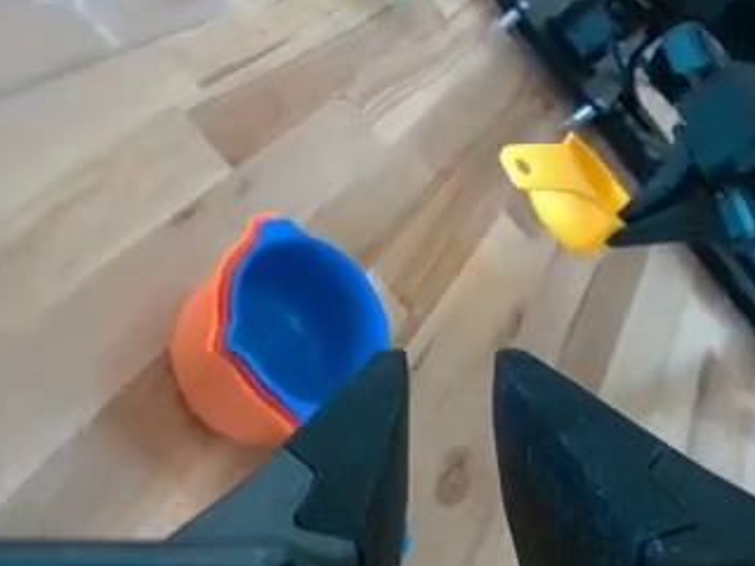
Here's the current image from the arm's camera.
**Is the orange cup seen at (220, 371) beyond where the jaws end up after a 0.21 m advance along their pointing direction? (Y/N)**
N

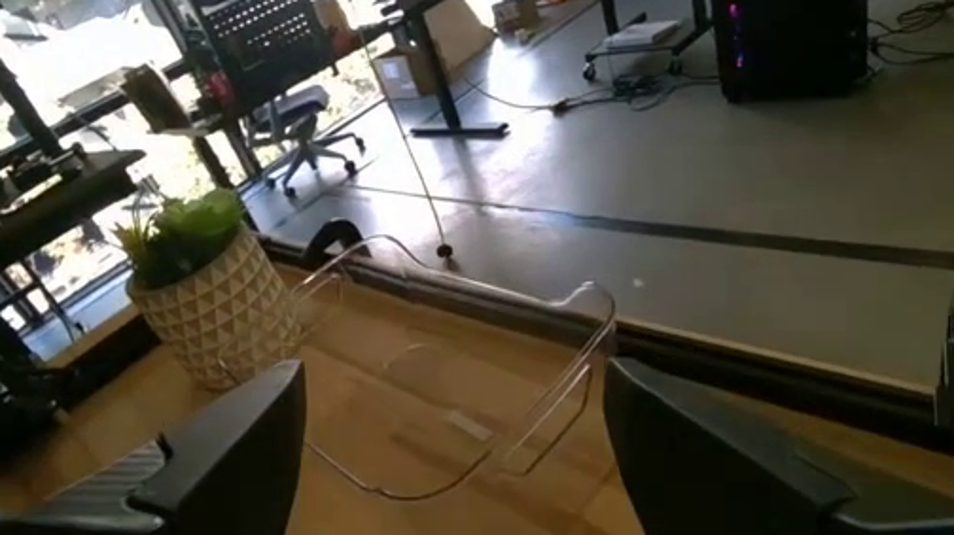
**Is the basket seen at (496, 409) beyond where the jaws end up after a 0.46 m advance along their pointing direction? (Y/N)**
N

